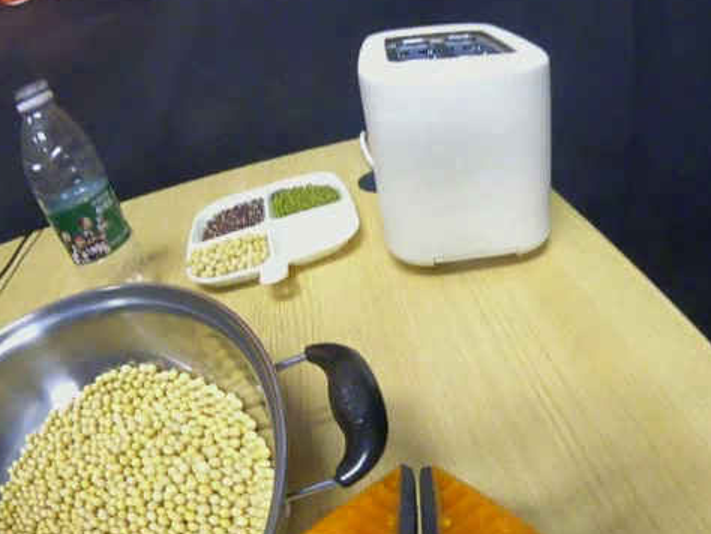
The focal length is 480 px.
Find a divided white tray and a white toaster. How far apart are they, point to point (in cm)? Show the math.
Divided white tray: at (311, 233), depth ≈ 38.5 cm
White toaster: at (450, 75), depth ≈ 25.5 cm
Offset across the image ≈ 13.9 cm
Depth offset = 38.5 - 25.5 = 13.0 cm
Total distance = √(offset across the image² + depth offset²) = √(13.9² + 13.0²) = 19.0 cm
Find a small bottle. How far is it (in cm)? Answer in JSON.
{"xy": [65, 173], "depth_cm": 28.1}
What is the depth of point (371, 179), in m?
0.482
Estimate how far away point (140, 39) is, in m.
0.519
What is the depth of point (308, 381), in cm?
27.1
